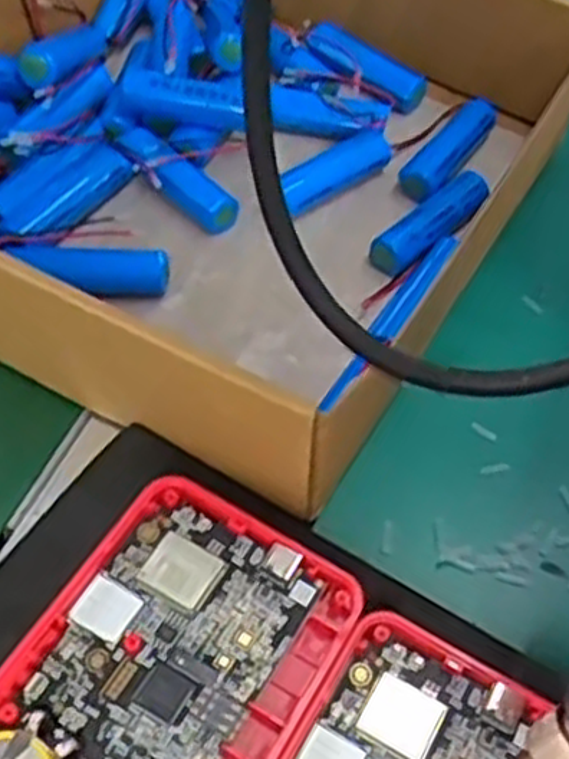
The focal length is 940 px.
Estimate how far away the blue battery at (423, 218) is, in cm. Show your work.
Endpoints: (372, 266), (486, 181)
True span ≈ 4.9 cm
Apparent span = √((486 − 372)² + (266 − 181)²) = 142 px
Distance = focal length × true span / apparent span = 940 × 4.9 / 142 = 32.4 cm
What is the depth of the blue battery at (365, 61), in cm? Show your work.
Endpoints: (306, 30), (422, 100)
True span ≈ 5.3 cm
Apparent span = √((422 − 306)² + (100 − 30)²) = 135 px
Distance = focal length × true span / apparent span = 940 × 5.3 / 135 = 36.9 cm
